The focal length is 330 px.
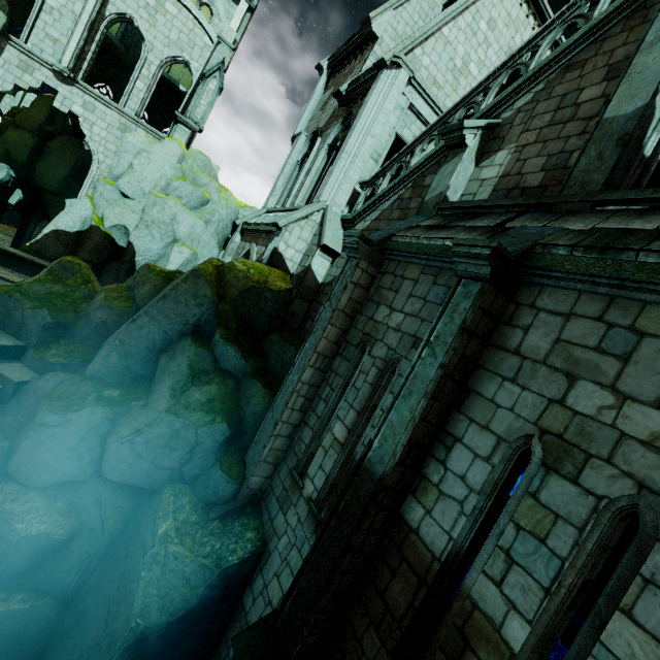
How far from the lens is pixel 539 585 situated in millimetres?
3176

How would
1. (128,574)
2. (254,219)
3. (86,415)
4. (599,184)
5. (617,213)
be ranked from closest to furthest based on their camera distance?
(617,213), (599,184), (128,574), (86,415), (254,219)

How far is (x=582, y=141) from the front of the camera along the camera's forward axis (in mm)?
5652

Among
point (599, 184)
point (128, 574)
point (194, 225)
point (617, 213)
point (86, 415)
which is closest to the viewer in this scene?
point (617, 213)

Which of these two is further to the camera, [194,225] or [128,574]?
[194,225]

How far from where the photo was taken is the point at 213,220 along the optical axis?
1609 cm

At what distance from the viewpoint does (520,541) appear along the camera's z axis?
3.42m

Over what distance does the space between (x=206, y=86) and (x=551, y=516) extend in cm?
2108

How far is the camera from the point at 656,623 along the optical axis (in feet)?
8.39

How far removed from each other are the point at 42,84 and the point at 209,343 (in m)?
20.2

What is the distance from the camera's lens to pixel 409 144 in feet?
31.7

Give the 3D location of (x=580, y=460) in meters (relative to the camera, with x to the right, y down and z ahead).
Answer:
(2.49, 1.30, 3.28)

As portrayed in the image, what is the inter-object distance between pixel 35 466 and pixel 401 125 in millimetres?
14246

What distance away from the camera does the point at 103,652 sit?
5570 mm

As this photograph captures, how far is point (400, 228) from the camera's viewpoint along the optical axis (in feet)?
23.2

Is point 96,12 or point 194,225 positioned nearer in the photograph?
point 194,225

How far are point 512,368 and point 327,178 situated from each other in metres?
9.72

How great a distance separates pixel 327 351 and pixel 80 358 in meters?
6.16

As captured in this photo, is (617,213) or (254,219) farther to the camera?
(254,219)

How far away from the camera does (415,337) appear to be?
5.62 m

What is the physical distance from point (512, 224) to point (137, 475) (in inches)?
332

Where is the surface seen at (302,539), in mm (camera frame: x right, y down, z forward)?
(-492, 3778, 5941)

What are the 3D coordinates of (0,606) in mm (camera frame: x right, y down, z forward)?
(-5690, 4782, 5699)
